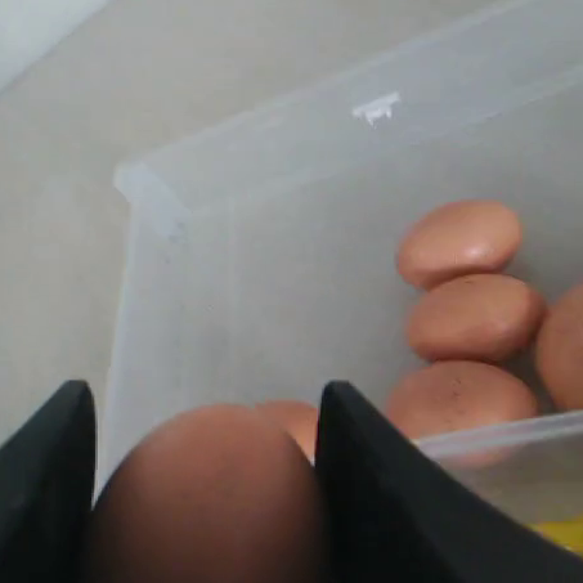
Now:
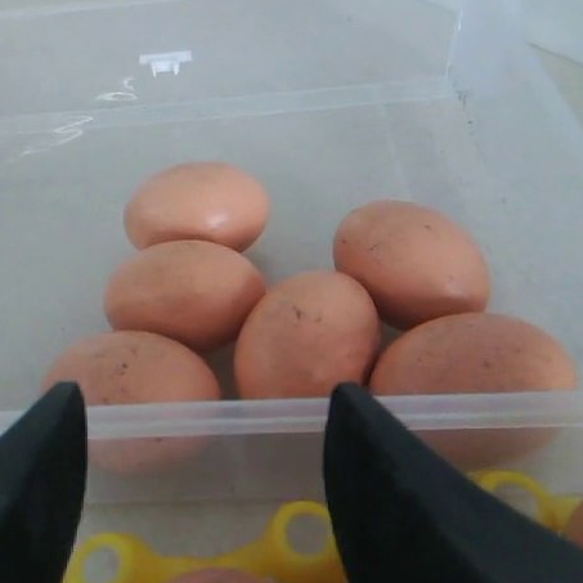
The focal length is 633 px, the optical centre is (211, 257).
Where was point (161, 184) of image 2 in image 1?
[422, 231]
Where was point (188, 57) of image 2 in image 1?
[396, 98]
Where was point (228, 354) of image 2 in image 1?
[528, 360]
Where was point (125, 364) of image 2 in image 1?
[455, 392]
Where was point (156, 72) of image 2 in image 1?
[372, 121]
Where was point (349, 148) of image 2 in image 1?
[574, 138]
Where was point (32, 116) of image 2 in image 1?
[273, 181]
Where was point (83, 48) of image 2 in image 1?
[306, 120]
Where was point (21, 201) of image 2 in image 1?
[293, 258]
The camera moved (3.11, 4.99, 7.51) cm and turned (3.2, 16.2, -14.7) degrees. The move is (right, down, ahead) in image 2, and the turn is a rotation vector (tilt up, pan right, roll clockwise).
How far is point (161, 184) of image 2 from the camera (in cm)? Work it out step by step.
Same point in image 1: (422, 231)
Lens distortion: small
With the camera's turn undone = (422, 231) rotated by (-3.2, -16.2, 14.7) degrees = (233, 296)
Shift in y = 296 - 184 = 112 px
Pixels from centre = 296 - 257 = 39 px
Depth = (focal length · move down - pixels from centre · move ahead) / shift = (633 · 4.99 - 39 · 7.51) / 112 = (3158.67 - 292.89) / 112 = 2865.78 / 112 = 25.6 cm
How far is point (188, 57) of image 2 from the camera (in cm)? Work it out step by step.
Same point in image 1: (396, 98)
Lens distortion: small
With the camera's turn undone = (396, 98) rotated by (-3.2, -16.2, 14.7) degrees = (240, 168)
Shift in y = 168 - 57 = 111 px
Pixels from centre = 168 - 257 = -89 px
Depth = (focal length · move down - pixels from centre · move ahead) / shift = (633 · 4.99 - (-89) · 7.51) / 111 = (3158.67 - (-668.39)) / 111 = 3827.06 / 111 = 34.5 cm
